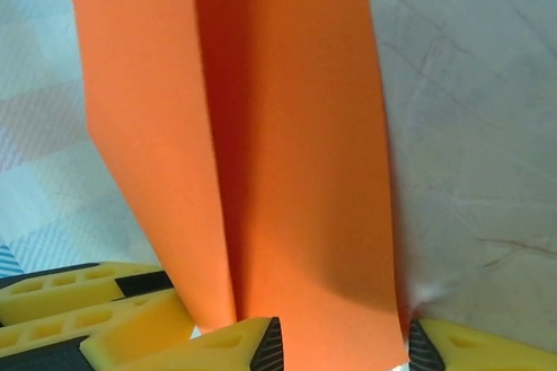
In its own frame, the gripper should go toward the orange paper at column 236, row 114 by 2.4 centimetres left and 4.1 centimetres up.
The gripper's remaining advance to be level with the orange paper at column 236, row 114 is 2.3 centimetres.
